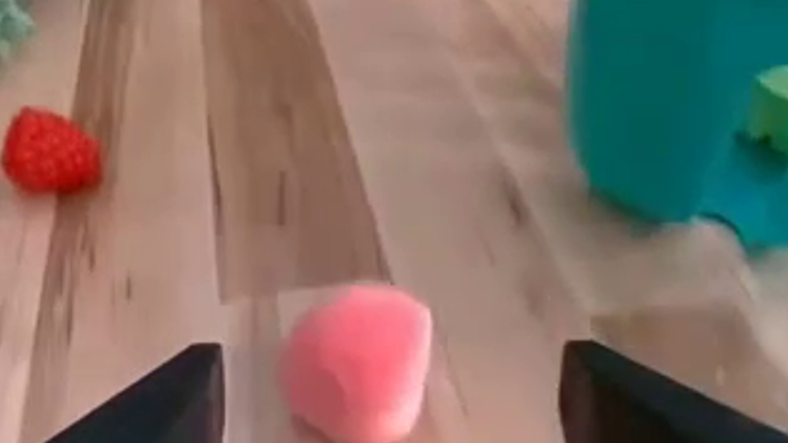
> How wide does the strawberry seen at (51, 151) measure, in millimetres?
Maybe 25 millimetres.
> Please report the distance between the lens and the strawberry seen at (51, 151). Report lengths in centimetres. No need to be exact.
It's about 22 centimetres away.
